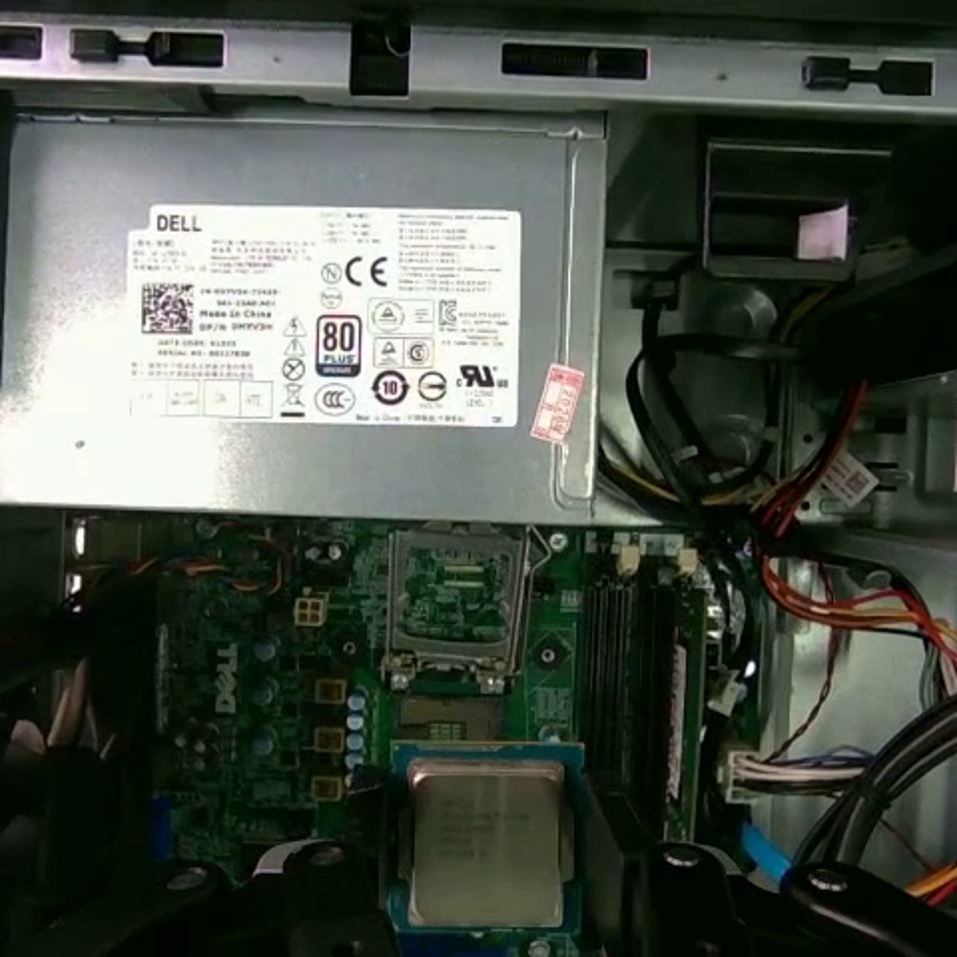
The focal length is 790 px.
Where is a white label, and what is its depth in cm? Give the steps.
Position in the image: (274, 302)
Edge pixels: (136, 312), (519, 319)
Size in pixels = √((519 - 136)² + (319 - 312)²) = 383 px
Real size ≈ 7.6 cm
Depth = focal length × real size / size in pixels = 790 × 7.6 / 383 = 15.7 cm
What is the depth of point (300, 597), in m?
0.299
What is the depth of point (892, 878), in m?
0.310
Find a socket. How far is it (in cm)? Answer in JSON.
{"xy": [451, 597], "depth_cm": 29.9}
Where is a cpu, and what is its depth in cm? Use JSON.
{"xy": [489, 836], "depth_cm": 15.0}
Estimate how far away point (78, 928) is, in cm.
8.8
